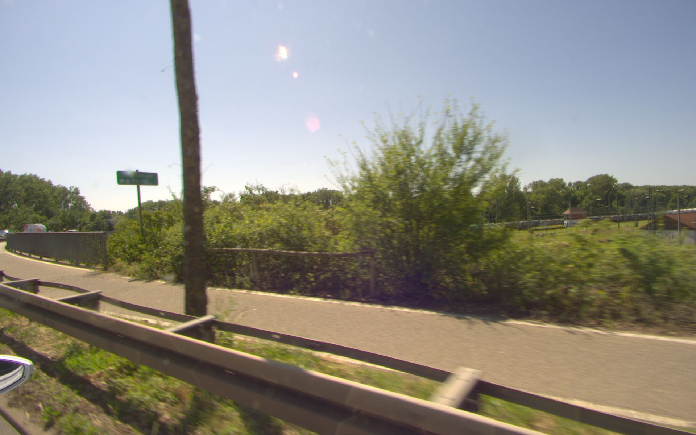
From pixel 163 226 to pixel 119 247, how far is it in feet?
3.91

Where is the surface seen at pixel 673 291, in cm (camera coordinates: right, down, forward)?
(393, 78, 430)

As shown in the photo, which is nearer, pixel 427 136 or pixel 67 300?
pixel 427 136

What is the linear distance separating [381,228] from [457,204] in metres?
1.21

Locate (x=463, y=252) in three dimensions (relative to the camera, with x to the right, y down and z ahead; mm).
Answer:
(1833, 438, 5678)

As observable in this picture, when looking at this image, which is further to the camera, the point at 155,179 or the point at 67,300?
the point at 155,179

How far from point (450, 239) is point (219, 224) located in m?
5.03

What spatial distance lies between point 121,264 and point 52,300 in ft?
7.58

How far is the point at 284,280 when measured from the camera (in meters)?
6.50

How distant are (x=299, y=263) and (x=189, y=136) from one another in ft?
12.7

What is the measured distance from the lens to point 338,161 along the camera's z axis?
5.74 m

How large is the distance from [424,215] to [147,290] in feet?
18.0

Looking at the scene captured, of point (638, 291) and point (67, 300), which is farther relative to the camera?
point (67, 300)

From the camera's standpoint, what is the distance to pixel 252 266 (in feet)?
22.2

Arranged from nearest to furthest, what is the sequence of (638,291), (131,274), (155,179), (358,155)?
1. (638,291)
2. (358,155)
3. (131,274)
4. (155,179)

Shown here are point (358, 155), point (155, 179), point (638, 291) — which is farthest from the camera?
point (155, 179)

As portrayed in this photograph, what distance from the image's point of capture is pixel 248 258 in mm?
7725

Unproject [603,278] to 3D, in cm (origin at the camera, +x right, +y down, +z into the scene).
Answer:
(333, 69, 465)

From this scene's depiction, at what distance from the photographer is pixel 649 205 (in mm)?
75775

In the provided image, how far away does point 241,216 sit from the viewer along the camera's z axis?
29.9ft

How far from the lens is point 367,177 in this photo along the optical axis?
6.12 m

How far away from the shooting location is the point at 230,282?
692cm

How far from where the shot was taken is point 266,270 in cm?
716
